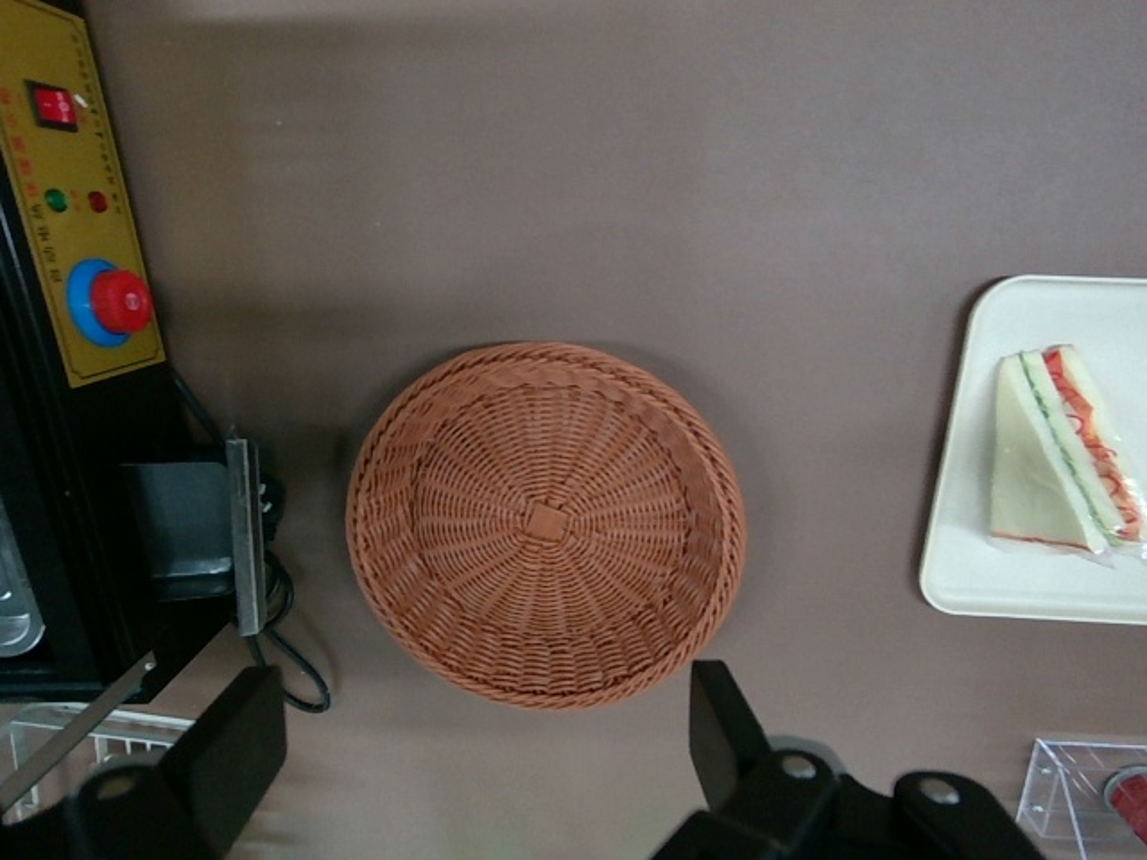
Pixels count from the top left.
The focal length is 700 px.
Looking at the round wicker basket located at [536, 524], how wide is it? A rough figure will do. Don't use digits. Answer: Twenty-nine centimetres.
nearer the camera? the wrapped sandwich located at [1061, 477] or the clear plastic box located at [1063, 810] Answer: The wrapped sandwich.
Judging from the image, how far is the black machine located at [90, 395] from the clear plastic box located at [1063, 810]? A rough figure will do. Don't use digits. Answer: Eighty-five centimetres.
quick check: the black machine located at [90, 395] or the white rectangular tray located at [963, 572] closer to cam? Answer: The black machine.
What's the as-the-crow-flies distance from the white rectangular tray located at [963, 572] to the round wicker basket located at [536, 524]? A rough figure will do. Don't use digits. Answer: Thirty-four centimetres.
